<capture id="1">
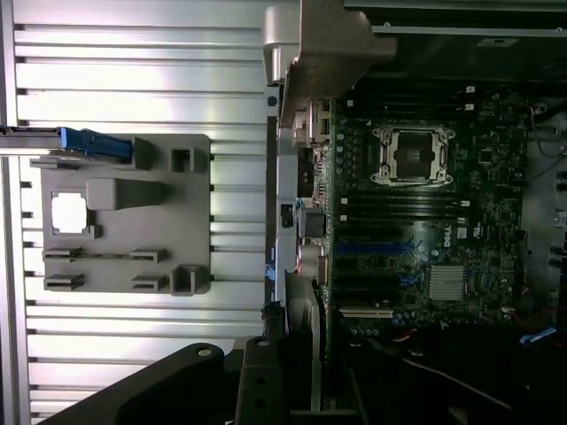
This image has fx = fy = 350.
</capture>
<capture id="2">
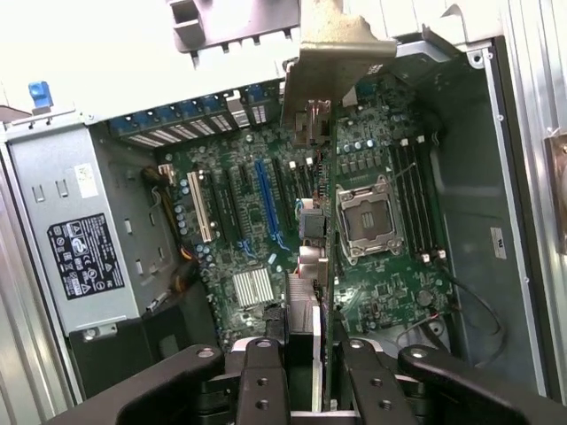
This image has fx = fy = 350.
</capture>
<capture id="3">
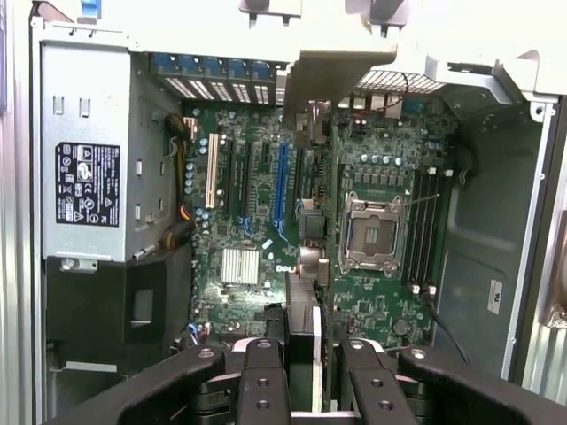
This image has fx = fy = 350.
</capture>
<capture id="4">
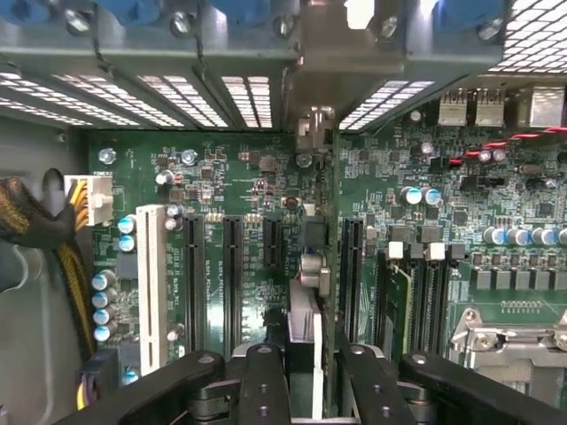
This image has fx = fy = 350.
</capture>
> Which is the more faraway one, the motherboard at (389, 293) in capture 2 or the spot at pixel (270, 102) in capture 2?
motherboard at (389, 293) in capture 2
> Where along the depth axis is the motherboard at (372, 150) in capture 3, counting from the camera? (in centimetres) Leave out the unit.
41.6
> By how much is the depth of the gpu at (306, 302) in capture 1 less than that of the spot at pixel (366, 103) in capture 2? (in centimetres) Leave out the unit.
29.0
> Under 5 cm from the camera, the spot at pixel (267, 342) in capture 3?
No.
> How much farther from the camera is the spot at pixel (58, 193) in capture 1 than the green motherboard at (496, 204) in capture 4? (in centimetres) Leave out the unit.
25.3
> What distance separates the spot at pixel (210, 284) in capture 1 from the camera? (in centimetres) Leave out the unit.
46.3
